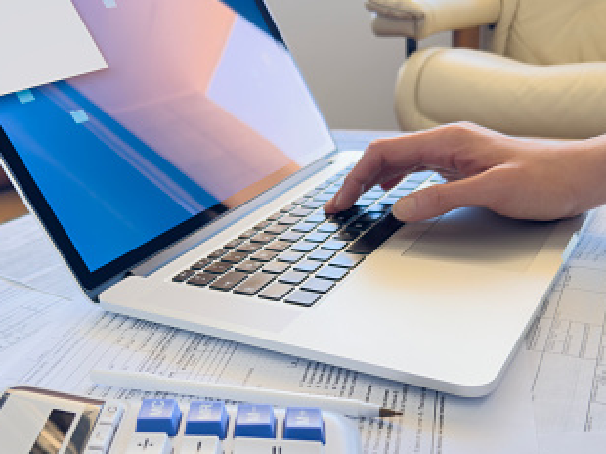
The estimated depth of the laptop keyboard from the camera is 70cm.
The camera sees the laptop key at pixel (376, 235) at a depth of 71cm.
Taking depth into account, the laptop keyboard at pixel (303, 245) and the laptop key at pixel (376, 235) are 6cm apart.
